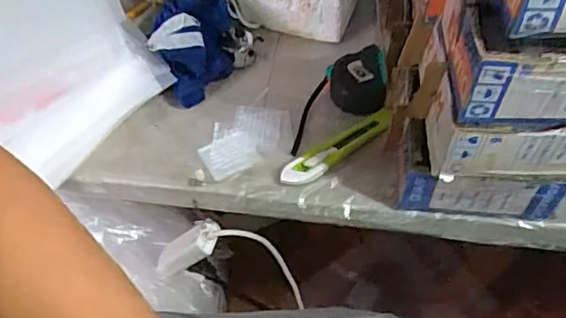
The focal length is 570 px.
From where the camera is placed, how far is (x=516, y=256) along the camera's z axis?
135.8 cm

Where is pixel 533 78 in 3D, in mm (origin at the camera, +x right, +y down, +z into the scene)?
(186, -59, 418)

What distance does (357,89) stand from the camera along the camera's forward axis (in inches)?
26.84

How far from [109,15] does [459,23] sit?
1.376 feet

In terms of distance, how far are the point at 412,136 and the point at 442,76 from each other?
111 millimetres

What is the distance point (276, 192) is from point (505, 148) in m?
0.256

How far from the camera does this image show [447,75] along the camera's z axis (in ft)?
1.665

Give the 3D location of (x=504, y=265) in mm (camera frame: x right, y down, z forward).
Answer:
(541, 259, 1378)

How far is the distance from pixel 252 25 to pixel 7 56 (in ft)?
1.015

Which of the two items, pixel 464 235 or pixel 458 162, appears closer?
pixel 458 162

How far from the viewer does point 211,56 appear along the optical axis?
2.294ft

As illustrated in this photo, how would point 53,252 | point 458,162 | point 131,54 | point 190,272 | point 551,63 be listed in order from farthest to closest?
1. point 190,272
2. point 131,54
3. point 458,162
4. point 551,63
5. point 53,252

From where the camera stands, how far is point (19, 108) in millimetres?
668

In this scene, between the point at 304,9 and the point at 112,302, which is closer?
the point at 112,302

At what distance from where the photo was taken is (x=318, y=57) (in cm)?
75.2

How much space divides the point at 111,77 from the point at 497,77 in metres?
0.457

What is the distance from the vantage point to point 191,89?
2.340 ft

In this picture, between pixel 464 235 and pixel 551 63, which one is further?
pixel 464 235

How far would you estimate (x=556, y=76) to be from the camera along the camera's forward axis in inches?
16.29

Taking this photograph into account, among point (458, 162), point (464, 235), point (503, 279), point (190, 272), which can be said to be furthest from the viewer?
point (503, 279)

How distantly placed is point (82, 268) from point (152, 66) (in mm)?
407

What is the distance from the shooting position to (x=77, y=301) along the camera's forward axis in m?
0.322

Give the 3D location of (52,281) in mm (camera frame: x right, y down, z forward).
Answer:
(-129, 69, 321)
